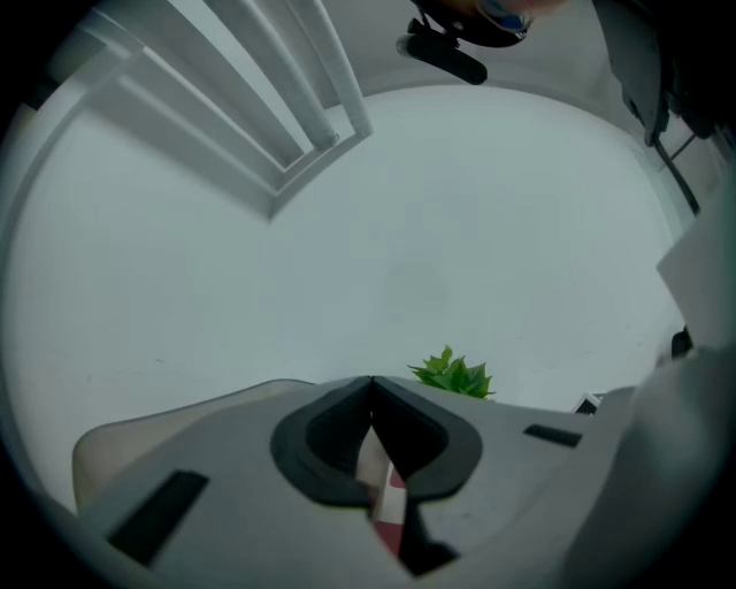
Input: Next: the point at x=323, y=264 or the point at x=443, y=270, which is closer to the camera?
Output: The point at x=443, y=270
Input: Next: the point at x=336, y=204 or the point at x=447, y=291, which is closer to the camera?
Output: The point at x=447, y=291
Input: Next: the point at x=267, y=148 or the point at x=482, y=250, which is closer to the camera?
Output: The point at x=482, y=250
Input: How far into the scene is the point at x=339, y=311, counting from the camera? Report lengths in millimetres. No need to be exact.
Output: About 550 millimeters
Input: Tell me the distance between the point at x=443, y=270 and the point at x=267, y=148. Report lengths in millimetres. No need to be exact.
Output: About 950 millimeters
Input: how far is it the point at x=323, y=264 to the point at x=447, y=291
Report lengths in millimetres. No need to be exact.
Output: About 411 millimeters
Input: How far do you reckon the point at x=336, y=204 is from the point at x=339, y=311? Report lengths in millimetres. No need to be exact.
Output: About 400 millimeters
